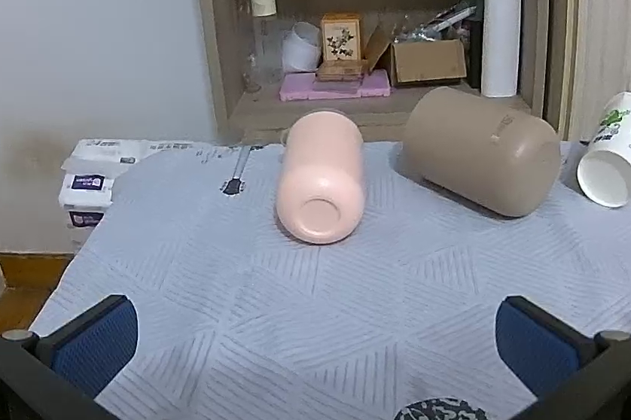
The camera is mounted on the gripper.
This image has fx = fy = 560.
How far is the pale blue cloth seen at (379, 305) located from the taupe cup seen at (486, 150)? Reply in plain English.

The real-world distance between the pale blue cloth seen at (379, 305) and the taupe cup seen at (486, 150) is approximately 13.3 centimeters.

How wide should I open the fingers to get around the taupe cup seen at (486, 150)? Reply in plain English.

The taupe cup seen at (486, 150) is approximately 8.1 centimeters in width.

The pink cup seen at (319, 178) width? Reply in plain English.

Side to side, the width of the pink cup seen at (319, 178) is about 5.7 centimeters.

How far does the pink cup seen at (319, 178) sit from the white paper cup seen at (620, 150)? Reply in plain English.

The straight-line distance between the white paper cup seen at (620, 150) and the pink cup seen at (319, 178) is 22.7 centimeters.

